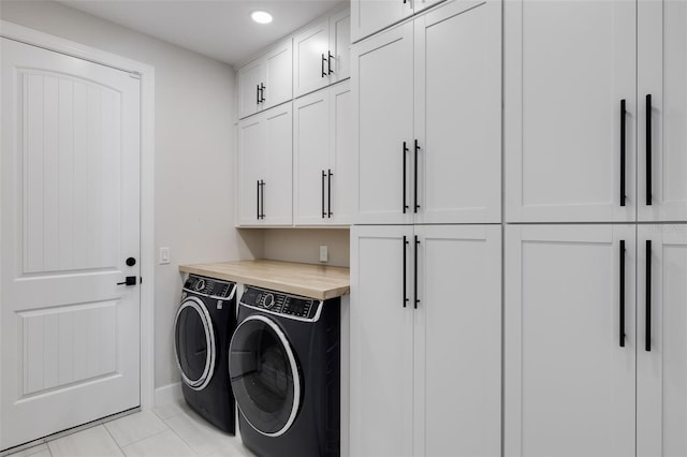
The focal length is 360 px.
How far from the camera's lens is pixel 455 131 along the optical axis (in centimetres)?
138

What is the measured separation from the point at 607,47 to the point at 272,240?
2.64m

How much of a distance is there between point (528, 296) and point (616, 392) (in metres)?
0.35

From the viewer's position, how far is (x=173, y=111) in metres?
2.66

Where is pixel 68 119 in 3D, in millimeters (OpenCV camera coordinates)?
(-1703, -674, 2199)

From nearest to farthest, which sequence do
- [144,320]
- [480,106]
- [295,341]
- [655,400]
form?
[655,400] < [480,106] < [295,341] < [144,320]

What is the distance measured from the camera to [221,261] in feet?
9.68

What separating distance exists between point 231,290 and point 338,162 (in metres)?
1.04

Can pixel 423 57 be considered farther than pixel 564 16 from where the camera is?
Yes

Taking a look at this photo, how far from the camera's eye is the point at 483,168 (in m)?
1.31

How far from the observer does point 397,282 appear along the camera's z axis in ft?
5.14

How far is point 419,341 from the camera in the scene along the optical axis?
150 cm

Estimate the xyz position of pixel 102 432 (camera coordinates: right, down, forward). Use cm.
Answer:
(-150, 128, 222)

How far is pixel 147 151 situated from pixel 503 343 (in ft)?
8.25

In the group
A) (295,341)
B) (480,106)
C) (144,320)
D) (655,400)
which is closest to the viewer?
(655,400)

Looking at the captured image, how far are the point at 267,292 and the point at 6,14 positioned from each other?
2145 millimetres

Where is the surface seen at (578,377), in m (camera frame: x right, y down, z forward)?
(0.75, 0.48, 1.14)

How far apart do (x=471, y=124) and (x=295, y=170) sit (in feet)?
4.70

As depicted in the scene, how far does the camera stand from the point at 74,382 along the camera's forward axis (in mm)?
2244

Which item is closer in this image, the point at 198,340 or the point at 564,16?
the point at 564,16

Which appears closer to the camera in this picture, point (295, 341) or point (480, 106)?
point (480, 106)

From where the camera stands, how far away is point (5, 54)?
6.53ft

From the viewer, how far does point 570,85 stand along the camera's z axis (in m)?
1.13
